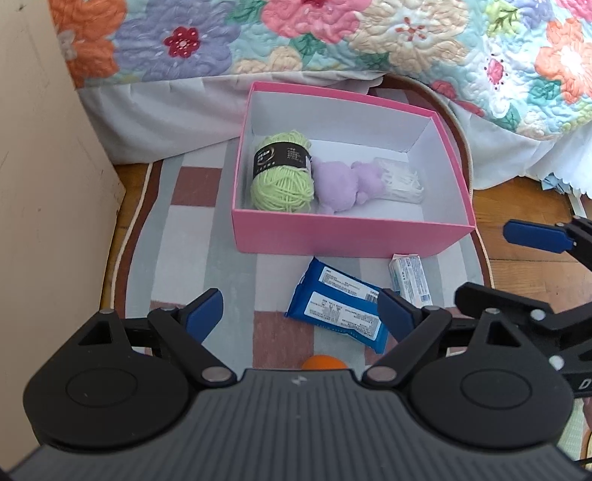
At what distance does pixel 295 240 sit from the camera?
12.41 inches

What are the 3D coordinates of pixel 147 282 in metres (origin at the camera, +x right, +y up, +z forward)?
(-0.186, -0.055, 0.315)

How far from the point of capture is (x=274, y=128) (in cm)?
41.3

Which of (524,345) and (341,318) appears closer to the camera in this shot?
(524,345)

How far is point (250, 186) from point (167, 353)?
308 mm

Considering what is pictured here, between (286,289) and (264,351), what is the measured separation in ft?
0.266

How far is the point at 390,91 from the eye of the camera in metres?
0.417

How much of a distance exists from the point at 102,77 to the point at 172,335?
35.0 cm

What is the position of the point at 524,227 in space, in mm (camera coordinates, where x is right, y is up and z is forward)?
(162, 6, 150)

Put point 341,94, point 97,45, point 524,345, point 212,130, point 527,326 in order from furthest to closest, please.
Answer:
point 212,130 > point 341,94 > point 97,45 > point 527,326 > point 524,345

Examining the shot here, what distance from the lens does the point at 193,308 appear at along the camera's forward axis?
107mm

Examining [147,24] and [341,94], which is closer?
[147,24]

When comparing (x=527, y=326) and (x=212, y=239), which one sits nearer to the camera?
(x=527, y=326)

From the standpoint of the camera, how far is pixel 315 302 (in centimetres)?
31.8

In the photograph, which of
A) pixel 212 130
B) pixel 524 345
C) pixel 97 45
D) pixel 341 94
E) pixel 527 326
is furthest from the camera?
pixel 212 130

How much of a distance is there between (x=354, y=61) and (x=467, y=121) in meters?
0.210

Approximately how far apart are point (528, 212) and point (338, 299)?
0.539 m

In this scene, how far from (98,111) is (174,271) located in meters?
0.246

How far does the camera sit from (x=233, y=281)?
335 mm

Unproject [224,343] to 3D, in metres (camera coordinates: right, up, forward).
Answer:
(-0.083, -0.119, 0.302)

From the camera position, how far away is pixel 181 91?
0.319 meters

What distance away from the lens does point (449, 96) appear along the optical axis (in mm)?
351

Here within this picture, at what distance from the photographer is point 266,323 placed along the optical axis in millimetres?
319
